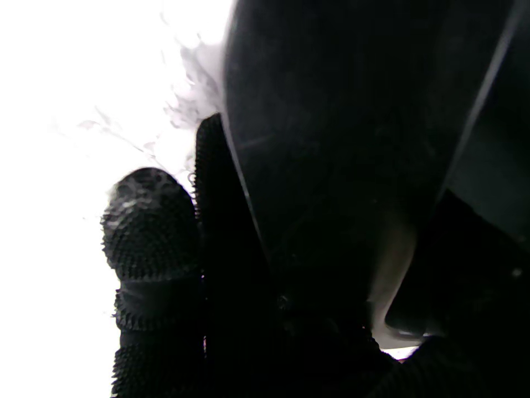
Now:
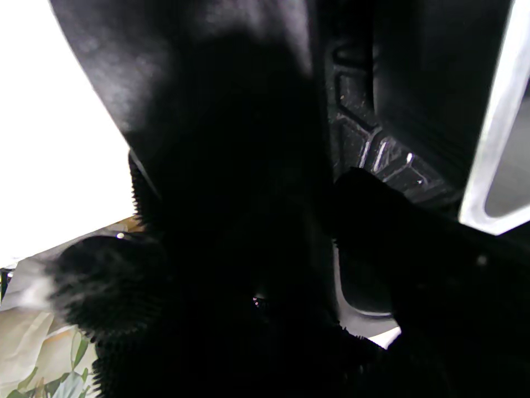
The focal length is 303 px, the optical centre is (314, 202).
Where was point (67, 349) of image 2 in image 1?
out of view
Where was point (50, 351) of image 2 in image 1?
out of view
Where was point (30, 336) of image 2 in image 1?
out of view
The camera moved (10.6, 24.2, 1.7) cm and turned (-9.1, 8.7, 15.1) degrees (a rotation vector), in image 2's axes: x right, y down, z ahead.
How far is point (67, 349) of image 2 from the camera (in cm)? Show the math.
In image 1: out of view, so can't triangulate
Depth ≈ 55.9 cm
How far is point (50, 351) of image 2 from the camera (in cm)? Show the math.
In image 1: out of view, so can't triangulate
Depth ≈ 55.7 cm
